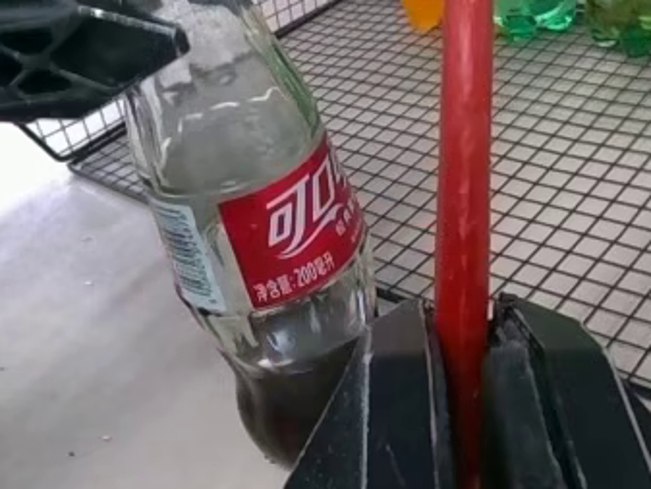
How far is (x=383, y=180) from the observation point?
1.194 feet

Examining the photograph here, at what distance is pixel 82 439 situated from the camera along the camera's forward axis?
283mm

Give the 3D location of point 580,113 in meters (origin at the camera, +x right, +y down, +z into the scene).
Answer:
(0.127, -0.065, 0.370)

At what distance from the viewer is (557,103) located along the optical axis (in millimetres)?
383

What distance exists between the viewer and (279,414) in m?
0.223

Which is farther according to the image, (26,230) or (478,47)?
(26,230)

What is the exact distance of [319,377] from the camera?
215 mm

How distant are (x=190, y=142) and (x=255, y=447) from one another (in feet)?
0.406

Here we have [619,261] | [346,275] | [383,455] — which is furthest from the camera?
[619,261]

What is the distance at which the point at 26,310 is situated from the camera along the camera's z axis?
0.362 m

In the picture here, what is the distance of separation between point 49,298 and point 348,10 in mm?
304

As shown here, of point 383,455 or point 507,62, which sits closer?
point 383,455

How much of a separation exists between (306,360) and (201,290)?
0.036 m

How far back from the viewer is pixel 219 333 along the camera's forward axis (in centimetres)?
21.0

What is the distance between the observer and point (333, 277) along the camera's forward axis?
0.664ft

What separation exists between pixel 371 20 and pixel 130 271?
26.4cm

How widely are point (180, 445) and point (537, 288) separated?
14.0 centimetres

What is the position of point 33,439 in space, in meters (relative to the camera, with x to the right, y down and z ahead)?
(-0.108, 0.073, 0.290)

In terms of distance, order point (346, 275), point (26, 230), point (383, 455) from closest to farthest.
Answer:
point (383, 455) < point (346, 275) < point (26, 230)

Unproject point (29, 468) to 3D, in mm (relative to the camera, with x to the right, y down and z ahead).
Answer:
(-106, 81, 279)

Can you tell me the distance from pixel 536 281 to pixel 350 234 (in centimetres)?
10.7

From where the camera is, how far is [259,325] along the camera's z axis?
20.3 cm
